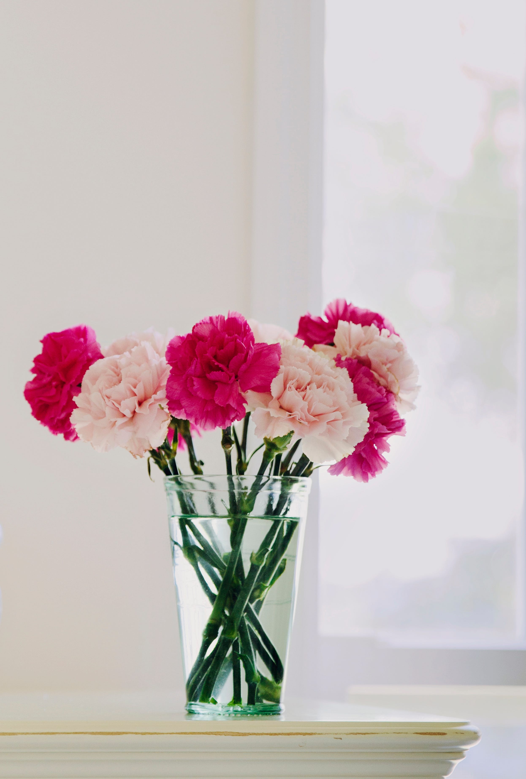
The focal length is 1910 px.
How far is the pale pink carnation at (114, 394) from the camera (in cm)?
116.5
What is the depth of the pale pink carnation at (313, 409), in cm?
115.2
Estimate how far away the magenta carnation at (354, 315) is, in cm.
122.4
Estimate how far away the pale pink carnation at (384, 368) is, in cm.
119.7
